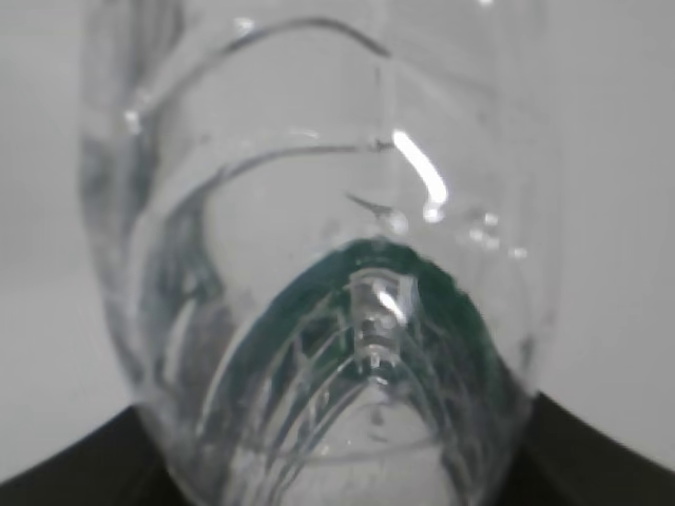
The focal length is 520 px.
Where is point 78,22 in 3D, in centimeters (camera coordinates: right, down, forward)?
(-15.1, -12.2, 30.2)

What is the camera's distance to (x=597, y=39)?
333 mm

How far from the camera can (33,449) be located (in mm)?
358

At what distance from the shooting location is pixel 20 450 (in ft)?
1.15

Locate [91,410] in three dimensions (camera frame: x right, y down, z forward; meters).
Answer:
(-0.187, 0.133, 0.393)

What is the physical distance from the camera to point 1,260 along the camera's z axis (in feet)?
0.99

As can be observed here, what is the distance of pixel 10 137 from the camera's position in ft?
0.94

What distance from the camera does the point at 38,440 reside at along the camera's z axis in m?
0.36

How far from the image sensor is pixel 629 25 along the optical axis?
0.33m

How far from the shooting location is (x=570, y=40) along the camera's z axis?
34.1cm

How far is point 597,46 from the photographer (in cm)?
33.3
